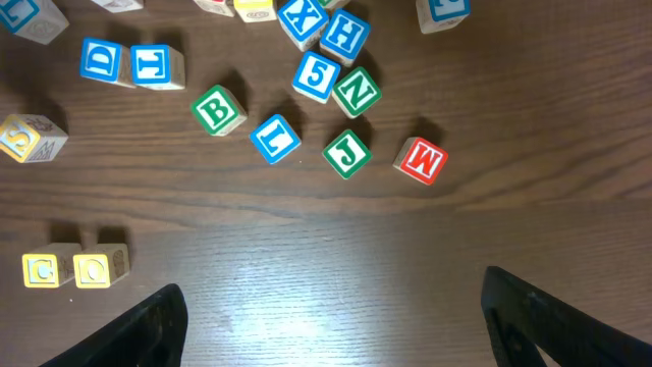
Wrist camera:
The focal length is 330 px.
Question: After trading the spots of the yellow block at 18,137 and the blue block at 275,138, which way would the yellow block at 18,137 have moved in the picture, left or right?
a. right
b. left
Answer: a

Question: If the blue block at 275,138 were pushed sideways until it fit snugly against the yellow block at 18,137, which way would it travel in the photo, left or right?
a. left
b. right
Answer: a

